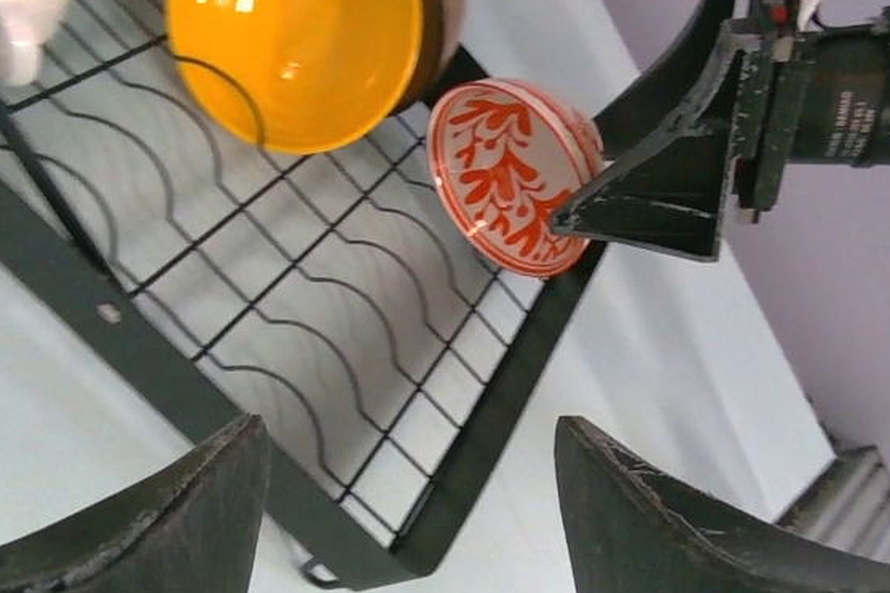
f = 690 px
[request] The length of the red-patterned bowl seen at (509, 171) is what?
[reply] About 11 cm.
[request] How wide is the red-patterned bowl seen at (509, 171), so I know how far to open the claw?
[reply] About 8 cm.
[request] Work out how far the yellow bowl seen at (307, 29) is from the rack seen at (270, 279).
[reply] About 13 cm.
